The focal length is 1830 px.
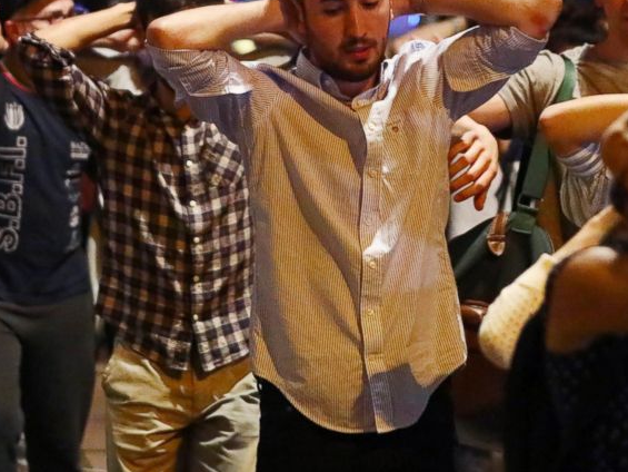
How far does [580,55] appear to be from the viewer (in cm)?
531

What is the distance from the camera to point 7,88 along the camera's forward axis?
6.36m

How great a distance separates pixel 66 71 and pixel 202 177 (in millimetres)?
523

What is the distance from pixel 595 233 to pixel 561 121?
62cm

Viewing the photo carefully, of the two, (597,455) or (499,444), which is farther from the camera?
(499,444)

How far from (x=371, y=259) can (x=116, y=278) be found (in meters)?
1.48

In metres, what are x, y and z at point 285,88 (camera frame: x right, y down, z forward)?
(-0.07, -0.36, 4.49)

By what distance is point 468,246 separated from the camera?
212 inches

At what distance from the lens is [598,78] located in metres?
5.17

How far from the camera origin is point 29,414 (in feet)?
21.2

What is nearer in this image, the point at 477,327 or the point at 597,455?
the point at 597,455

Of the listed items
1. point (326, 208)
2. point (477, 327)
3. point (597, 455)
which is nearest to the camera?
point (597, 455)

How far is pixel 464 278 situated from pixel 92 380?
1.79 meters

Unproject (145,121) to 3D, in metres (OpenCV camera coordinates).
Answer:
(-0.51, -0.34, 5.55)

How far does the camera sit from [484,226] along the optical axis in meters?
5.39

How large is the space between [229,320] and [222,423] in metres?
0.31

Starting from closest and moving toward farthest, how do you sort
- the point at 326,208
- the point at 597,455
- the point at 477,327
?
the point at 597,455 < the point at 326,208 < the point at 477,327

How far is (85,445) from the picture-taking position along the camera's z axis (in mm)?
9072

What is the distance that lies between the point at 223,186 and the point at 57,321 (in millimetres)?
1094

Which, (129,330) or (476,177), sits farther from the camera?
(129,330)

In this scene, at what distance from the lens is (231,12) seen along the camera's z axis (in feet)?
14.6

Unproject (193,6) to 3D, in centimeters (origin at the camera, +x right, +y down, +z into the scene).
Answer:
(-36, -69, 546)

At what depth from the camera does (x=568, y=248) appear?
3.38m
